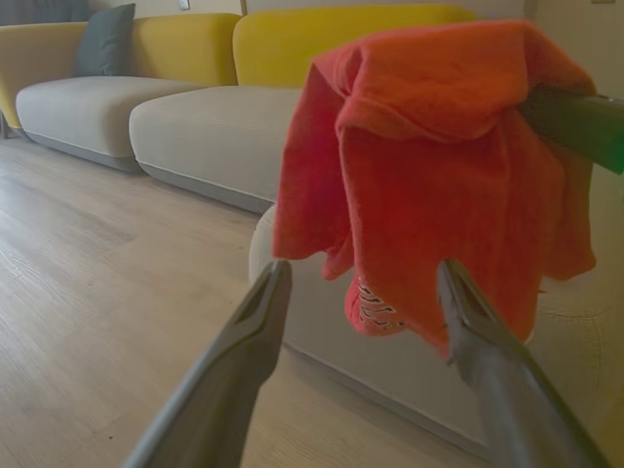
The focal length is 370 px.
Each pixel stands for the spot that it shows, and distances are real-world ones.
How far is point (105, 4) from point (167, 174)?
2.23 metres

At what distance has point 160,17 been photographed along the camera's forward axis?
2.15m

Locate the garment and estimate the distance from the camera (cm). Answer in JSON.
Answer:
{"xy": [437, 154], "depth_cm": 13.9}

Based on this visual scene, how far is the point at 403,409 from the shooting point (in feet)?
1.87

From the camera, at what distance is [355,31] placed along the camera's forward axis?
1.42m

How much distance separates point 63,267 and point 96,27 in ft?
5.99

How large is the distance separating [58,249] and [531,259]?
145.0 centimetres

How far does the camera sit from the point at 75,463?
0.67 meters

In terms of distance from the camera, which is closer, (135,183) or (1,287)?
(1,287)

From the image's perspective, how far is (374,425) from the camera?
0.65 meters

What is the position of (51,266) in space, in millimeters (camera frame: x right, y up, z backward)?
(-762, -96, -1220)

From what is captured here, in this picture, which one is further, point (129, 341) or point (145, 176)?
point (145, 176)

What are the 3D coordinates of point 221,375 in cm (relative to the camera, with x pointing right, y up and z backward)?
(-1.7, -2.7, -7.4)

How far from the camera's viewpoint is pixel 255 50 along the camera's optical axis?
1.76m

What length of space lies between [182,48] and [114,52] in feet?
1.58

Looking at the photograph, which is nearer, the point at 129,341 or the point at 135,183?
the point at 129,341

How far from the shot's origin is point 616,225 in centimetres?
47.7

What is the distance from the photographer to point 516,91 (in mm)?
137
